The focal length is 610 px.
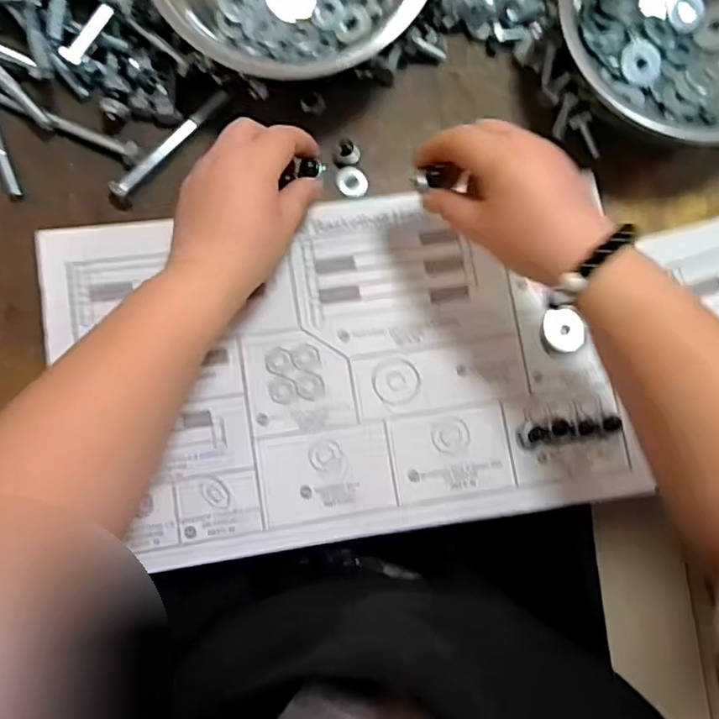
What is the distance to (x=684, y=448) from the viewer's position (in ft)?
0.962

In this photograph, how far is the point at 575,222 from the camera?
0.304 metres

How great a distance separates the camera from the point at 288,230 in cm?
35.8

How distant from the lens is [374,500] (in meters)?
0.400

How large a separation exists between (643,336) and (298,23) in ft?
1.021

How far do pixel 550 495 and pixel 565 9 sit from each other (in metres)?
0.317

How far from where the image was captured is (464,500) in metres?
0.405

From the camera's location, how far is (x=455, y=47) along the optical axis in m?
0.451

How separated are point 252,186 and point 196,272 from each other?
6.1 centimetres

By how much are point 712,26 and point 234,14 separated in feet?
1.156

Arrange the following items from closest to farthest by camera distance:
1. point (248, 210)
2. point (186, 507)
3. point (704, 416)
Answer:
point (704, 416), point (248, 210), point (186, 507)

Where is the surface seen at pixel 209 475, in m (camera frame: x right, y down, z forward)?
(-0.096, 0.074, 0.392)

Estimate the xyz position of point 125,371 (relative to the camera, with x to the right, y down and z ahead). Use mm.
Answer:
(-109, 6, 285)

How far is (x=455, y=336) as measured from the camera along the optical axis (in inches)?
16.45

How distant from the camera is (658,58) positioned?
446 millimetres

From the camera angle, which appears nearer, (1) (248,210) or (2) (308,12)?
(1) (248,210)

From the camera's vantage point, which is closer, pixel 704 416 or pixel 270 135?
pixel 704 416

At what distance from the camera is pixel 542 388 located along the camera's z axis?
0.417 meters

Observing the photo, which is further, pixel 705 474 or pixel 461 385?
pixel 461 385

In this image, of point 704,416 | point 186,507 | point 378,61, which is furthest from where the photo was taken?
point 378,61

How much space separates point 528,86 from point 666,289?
0.233 meters

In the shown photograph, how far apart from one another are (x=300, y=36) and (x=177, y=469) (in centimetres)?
30.2

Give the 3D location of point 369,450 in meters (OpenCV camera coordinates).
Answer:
(0.006, 0.060, 0.404)
